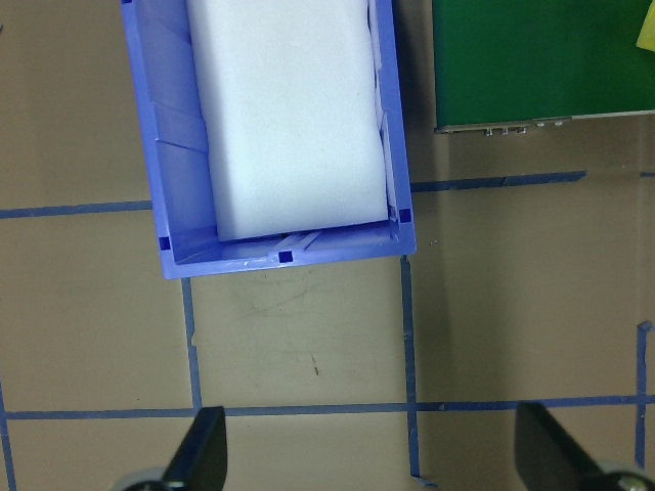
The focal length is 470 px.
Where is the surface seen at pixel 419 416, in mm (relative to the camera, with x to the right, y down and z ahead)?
(99, 194, 538)

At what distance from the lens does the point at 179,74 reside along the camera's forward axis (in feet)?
1.431

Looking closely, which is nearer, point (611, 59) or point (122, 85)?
point (611, 59)

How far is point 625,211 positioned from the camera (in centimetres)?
48.8

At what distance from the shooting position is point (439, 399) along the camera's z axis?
1.750 ft

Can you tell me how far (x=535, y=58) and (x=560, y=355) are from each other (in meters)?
0.308

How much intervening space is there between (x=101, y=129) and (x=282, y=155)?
220mm

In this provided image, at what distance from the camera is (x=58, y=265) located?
557 millimetres

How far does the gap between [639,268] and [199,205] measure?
45.4 centimetres

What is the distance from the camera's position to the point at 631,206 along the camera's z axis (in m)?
0.486

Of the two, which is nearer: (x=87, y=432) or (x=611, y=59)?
(x=611, y=59)

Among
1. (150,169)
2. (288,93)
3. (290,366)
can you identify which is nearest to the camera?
(150,169)

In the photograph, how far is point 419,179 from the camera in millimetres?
504

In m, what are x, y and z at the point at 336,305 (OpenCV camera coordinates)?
(0.005, 0.067, 0.531)

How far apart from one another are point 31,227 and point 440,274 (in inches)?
18.72

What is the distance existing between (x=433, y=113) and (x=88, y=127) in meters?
0.381

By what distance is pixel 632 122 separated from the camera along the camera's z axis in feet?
1.560

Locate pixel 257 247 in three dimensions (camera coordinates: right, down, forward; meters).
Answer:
(-0.071, 0.001, 0.451)

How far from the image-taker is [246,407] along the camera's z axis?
1.831ft

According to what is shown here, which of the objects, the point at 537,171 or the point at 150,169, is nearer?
the point at 150,169

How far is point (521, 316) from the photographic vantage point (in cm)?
51.2

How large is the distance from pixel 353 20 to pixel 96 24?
0.286 metres

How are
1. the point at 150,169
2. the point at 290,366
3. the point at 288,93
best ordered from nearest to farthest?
1. the point at 150,169
2. the point at 288,93
3. the point at 290,366
